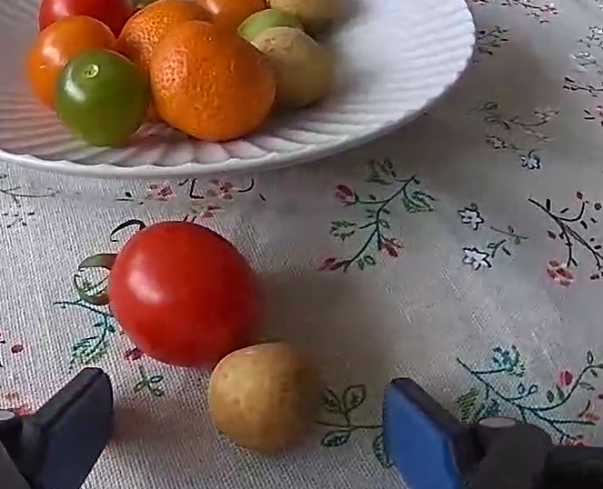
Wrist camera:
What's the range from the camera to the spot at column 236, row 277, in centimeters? About 15.3 cm
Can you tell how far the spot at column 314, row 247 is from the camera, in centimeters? About 19.6 cm
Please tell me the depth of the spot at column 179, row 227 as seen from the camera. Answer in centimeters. About 15.5 cm
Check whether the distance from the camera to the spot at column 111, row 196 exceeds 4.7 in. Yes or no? Yes
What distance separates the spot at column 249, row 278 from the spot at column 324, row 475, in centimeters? About 4.9 cm
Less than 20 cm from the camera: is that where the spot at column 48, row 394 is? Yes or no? Yes
